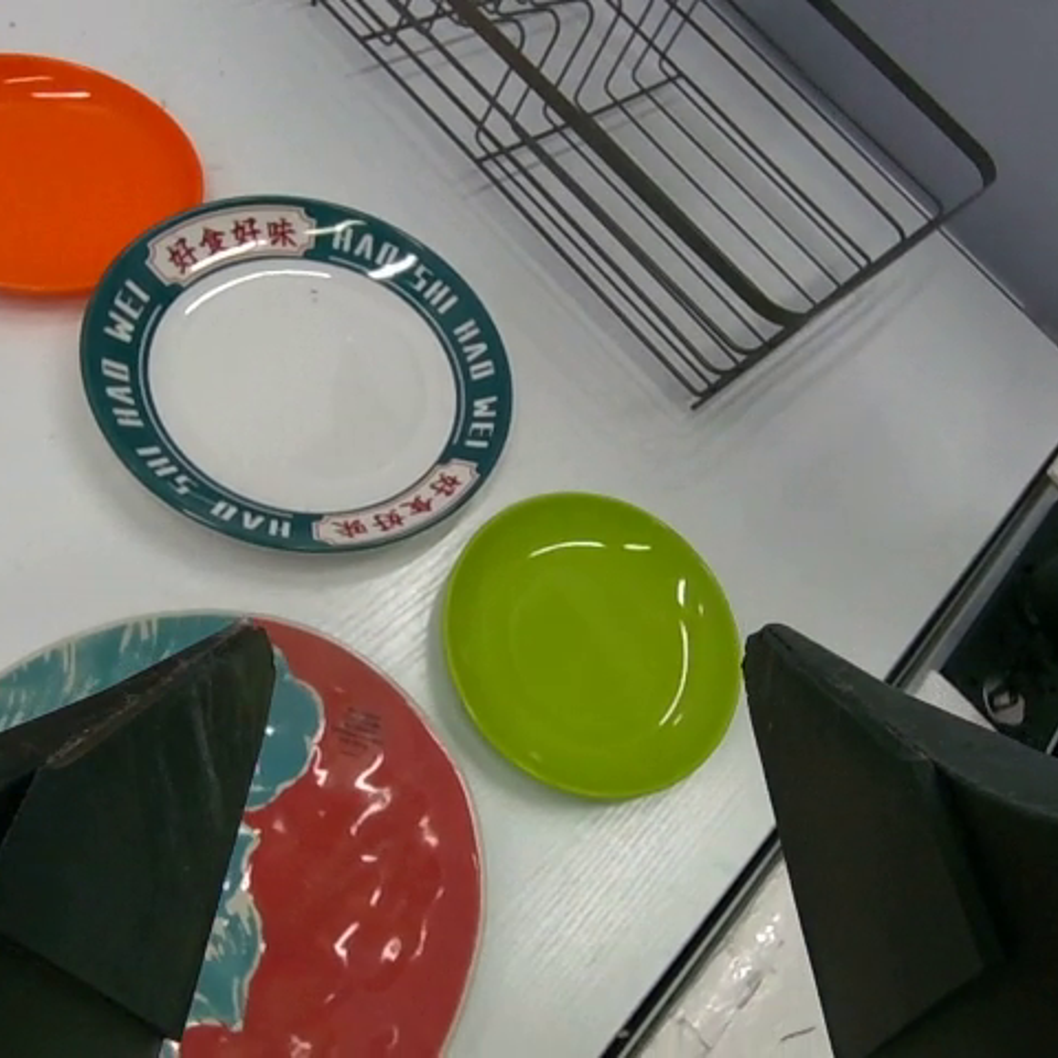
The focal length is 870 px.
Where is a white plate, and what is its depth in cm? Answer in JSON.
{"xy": [296, 371], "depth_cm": 42.2}
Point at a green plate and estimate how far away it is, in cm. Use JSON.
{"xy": [591, 640], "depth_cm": 41.5}
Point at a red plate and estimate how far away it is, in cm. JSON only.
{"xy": [338, 858], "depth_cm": 33.6}
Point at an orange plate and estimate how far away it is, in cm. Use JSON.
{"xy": [16, 164], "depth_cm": 41.9}
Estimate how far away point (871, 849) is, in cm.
9.5
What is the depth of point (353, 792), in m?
0.346
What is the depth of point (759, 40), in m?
0.716
